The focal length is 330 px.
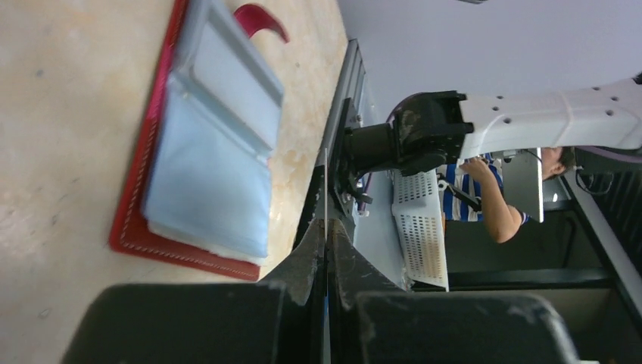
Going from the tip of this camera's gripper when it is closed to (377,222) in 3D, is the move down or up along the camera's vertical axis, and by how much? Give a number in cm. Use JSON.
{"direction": "down", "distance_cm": 5.5}

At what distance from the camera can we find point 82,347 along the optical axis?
0.098 feet

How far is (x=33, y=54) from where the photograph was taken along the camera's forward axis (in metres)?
0.105

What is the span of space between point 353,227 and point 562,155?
1604mm

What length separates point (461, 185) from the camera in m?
1.579

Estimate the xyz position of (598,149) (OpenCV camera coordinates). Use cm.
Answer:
(32.3, -3.9, 38.3)

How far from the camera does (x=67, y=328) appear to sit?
105 mm

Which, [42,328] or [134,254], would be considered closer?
[42,328]

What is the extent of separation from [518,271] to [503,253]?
0.352m

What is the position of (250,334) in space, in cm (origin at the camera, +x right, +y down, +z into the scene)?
(-0.7, 1.4, 3.0)

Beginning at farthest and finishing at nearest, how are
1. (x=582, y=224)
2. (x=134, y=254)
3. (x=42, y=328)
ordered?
(x=582, y=224), (x=134, y=254), (x=42, y=328)

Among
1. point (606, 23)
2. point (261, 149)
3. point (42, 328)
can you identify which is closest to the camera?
point (42, 328)

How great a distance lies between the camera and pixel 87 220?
115 mm

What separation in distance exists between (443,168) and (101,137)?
63.21 inches

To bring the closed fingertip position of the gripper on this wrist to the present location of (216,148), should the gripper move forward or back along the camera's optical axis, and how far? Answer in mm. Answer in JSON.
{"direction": "forward", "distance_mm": 27}

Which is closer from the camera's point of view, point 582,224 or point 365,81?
point 365,81

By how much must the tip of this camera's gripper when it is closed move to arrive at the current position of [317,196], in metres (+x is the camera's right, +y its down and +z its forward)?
(-0.009, -0.004, 0.186)

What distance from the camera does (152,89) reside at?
0.492 feet

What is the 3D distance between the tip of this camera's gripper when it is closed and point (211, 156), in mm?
72

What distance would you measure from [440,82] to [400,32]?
0.136 m

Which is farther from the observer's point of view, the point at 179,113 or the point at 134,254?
the point at 179,113

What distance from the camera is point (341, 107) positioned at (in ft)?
1.531

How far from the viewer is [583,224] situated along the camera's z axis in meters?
4.304

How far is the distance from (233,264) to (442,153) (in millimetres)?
278

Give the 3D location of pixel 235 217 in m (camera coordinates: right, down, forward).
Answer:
(-0.051, 0.020, 0.186)

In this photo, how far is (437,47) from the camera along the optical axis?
64.1 cm

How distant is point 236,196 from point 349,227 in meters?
0.241
